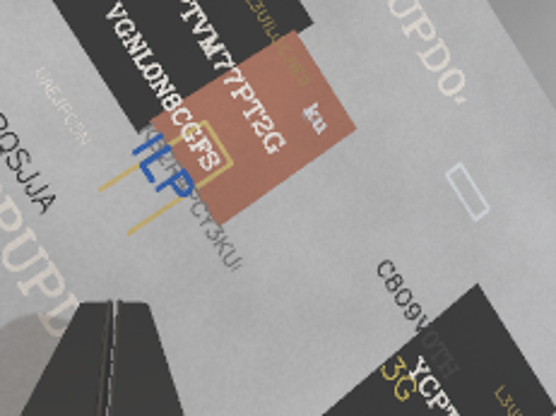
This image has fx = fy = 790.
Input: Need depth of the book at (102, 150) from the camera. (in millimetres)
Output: 136 mm
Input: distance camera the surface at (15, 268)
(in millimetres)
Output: 128 mm
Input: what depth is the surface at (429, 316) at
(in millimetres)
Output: 160 mm
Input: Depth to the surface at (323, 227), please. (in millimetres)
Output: 152 mm
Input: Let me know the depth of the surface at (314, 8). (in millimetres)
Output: 156 mm
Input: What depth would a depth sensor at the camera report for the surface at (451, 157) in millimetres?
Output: 166 mm
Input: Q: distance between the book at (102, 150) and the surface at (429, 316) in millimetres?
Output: 71 mm
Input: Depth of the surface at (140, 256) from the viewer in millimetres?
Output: 137 mm
